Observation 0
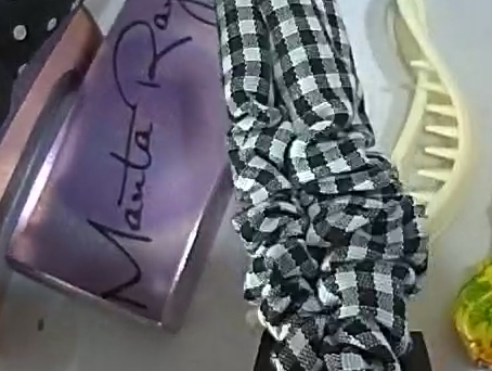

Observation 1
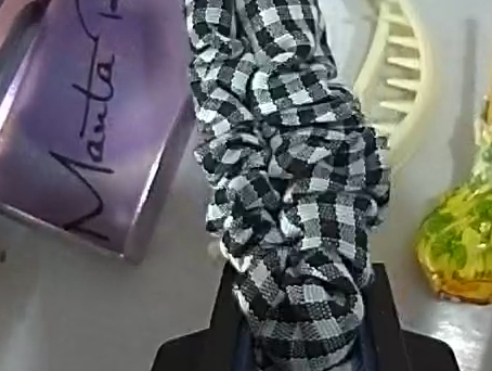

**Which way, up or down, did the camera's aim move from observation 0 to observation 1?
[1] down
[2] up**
[1]

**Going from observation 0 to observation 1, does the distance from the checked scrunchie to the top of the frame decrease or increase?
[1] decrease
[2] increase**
[1]

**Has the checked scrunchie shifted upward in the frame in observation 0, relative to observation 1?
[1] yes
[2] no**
[2]

